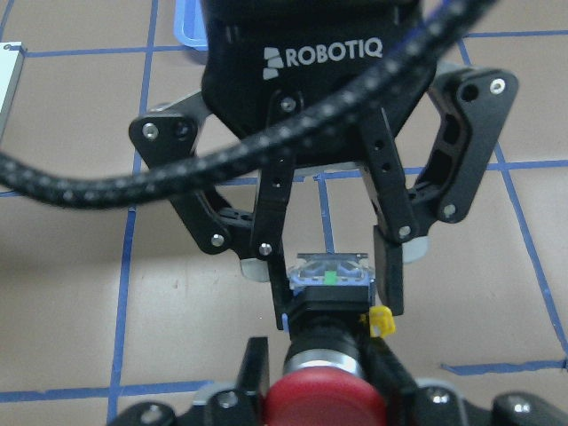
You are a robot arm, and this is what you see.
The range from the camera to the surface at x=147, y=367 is 43 cm.
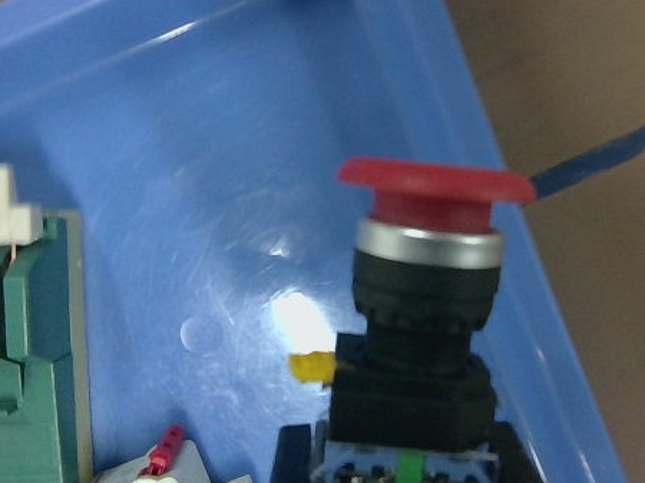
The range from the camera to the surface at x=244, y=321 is 27 cm.
